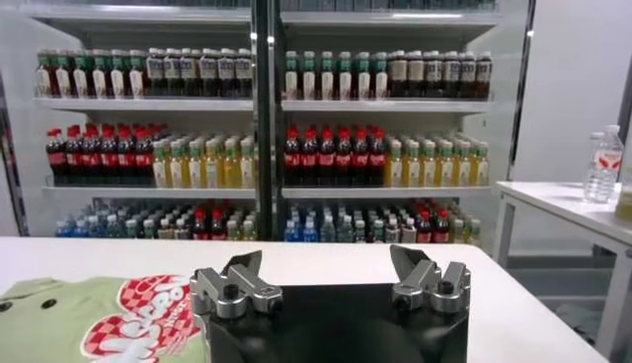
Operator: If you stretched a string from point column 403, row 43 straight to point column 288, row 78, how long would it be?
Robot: 63 centimetres
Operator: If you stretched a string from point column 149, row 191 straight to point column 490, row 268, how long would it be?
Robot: 127 centimetres
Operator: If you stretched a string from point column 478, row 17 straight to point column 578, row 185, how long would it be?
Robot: 76 centimetres
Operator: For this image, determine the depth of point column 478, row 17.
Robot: 133 centimetres
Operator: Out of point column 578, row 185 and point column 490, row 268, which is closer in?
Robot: point column 490, row 268
